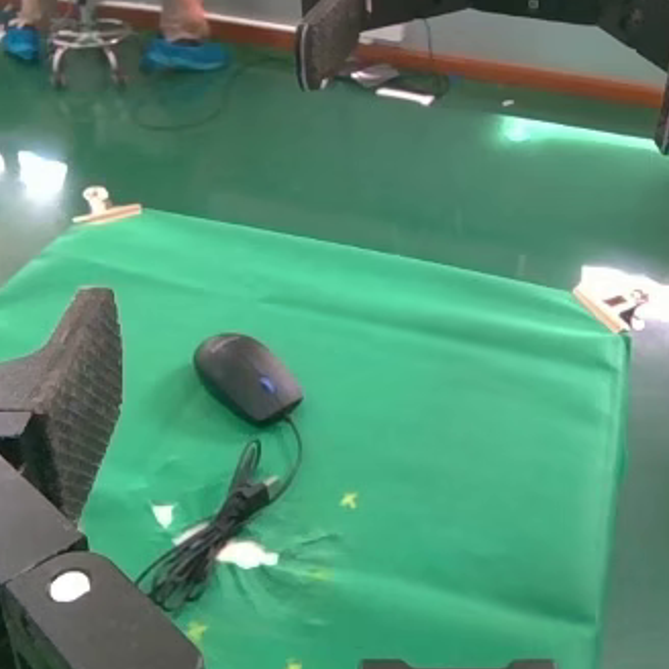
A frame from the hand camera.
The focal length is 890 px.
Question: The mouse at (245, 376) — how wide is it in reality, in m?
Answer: 0.060

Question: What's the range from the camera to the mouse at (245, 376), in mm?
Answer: 730

